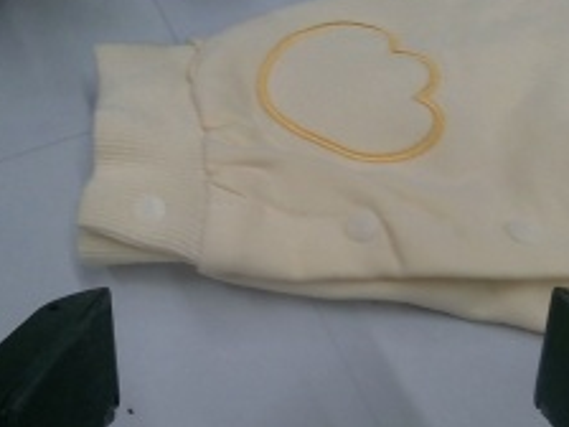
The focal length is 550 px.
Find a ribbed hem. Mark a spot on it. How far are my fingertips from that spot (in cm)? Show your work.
Where the fingertips would meet: pixel (318, 329), depth ≈ 11.2 cm
Ribbed hem: pixel (143, 196), depth ≈ 14.9 cm
Forward = object depth − fingertip depth = 14.9 − 11.2 = 3.7 cm
Right of the fingertips ≈ -4.4 cm
Down from the fingertips ≈ -3.3 cm
Distance = √(forward² + right² + down²) = √(3.7² + (-4.4)² + (-3.3)²) = 6.6 cm
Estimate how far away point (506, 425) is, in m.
0.140
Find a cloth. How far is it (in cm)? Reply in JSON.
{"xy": [458, 146], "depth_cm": 16.6}
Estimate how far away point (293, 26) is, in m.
0.191
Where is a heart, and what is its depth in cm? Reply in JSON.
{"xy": [402, 153], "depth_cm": 16.4}
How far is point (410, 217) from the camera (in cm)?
15.0
